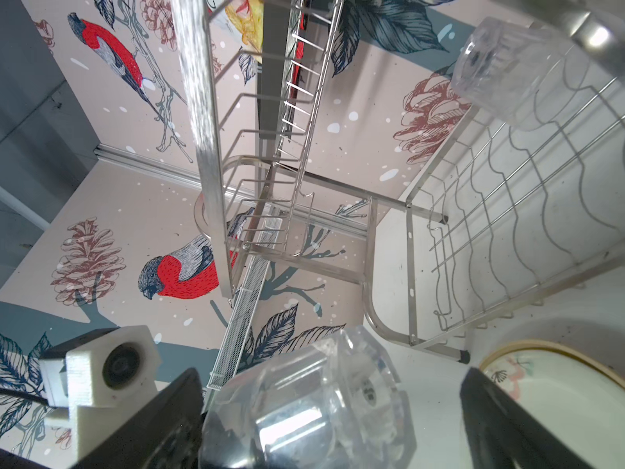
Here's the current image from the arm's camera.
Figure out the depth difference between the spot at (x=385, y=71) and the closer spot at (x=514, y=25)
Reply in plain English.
Behind the spot at (x=514, y=25), at a greater camera distance, sits the spot at (x=385, y=71), by 31.3 cm.
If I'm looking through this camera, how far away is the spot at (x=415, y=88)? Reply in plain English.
The spot at (x=415, y=88) is at a depth of 53.4 cm.
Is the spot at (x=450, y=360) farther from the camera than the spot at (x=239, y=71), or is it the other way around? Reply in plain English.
For the spot at (x=450, y=360) versus the spot at (x=239, y=71), the deeper object is the spot at (x=239, y=71).
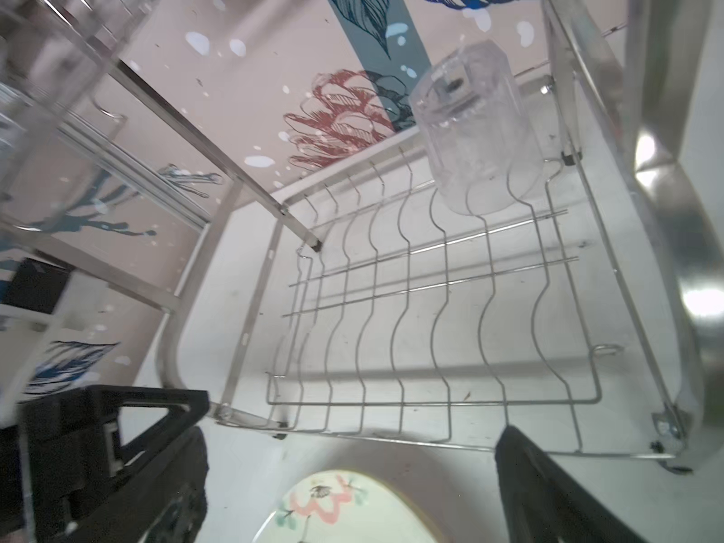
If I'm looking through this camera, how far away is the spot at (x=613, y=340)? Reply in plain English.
The spot at (x=613, y=340) is at a depth of 21.0 cm.
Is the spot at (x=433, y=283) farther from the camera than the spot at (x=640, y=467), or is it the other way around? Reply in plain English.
For the spot at (x=433, y=283) versus the spot at (x=640, y=467), the deeper object is the spot at (x=433, y=283).
